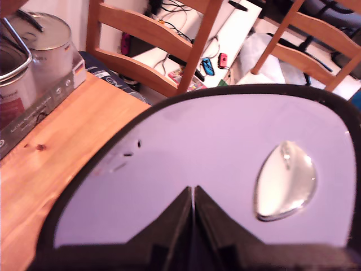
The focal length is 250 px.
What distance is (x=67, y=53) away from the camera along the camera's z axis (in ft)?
1.45

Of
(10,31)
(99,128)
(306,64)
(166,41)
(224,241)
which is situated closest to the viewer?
(224,241)

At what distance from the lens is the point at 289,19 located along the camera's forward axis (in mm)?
961

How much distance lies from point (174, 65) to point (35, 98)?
812mm

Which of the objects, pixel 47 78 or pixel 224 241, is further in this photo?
pixel 47 78

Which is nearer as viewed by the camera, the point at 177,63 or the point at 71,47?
the point at 71,47

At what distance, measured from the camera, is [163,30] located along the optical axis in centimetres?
67.1

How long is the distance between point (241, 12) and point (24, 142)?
1579 millimetres

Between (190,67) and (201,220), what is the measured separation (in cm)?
63.9

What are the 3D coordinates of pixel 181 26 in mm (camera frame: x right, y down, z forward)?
(-6, -542, 1280)

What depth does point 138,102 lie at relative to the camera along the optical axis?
0.55 meters

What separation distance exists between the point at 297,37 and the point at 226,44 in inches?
48.26

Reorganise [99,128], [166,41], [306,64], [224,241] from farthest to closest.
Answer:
1. [306,64]
2. [166,41]
3. [99,128]
4. [224,241]

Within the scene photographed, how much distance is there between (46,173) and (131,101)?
0.22 m

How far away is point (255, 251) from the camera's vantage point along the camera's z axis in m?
0.06

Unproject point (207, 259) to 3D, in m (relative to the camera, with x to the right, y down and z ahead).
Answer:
(0.009, 0.046, 0.094)

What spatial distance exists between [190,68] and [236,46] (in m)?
0.80

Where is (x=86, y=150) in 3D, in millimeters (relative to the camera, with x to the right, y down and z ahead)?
(-169, 28, 451)

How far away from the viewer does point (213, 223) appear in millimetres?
91

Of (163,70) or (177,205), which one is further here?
(163,70)

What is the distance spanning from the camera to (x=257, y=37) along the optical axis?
1810 mm

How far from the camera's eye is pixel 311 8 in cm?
156.7

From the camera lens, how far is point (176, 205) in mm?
108
